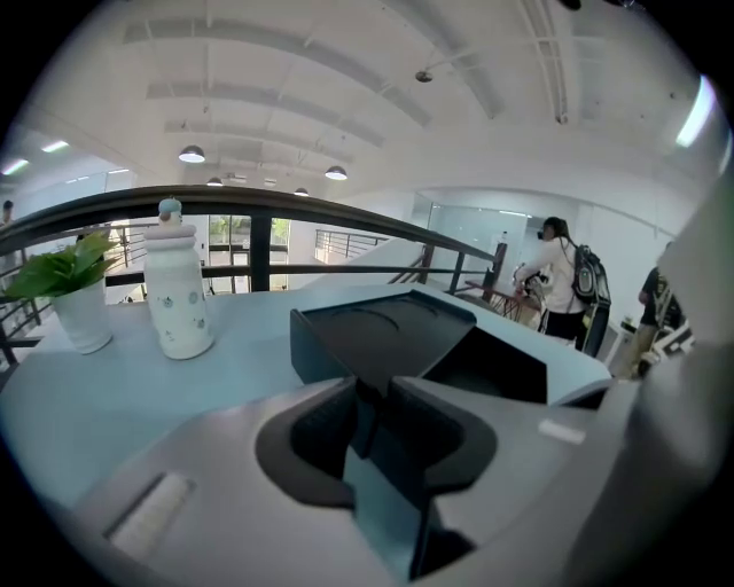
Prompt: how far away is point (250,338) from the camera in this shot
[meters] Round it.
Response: approximately 0.24 meters

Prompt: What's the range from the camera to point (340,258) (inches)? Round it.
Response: approximately 244 inches

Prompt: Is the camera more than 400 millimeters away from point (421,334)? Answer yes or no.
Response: no

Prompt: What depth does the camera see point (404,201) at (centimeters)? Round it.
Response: approximately 383 centimeters

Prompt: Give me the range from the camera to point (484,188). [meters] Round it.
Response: approximately 2.45 meters

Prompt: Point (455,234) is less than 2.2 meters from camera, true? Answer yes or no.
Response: no

